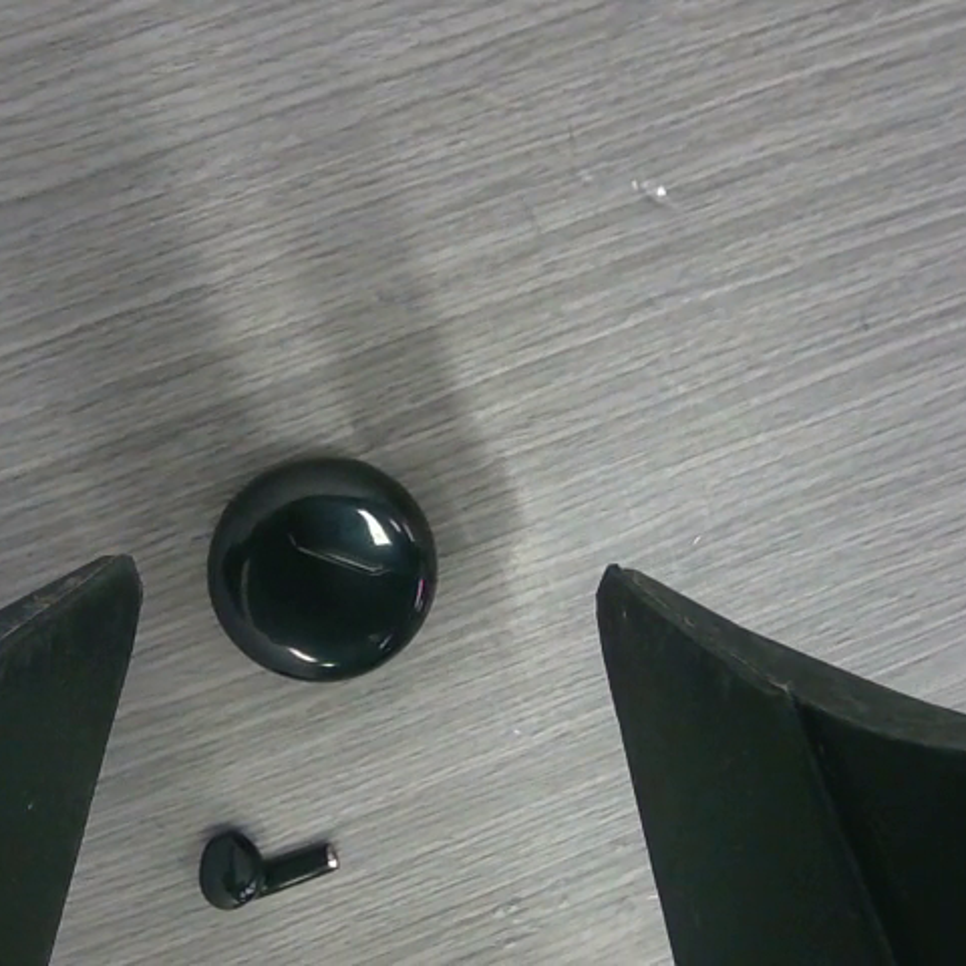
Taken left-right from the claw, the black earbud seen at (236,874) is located 3.0cm to the left.
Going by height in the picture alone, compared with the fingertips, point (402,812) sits lower.
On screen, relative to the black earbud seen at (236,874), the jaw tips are higher.
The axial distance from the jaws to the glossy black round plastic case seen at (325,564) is 0.7cm.
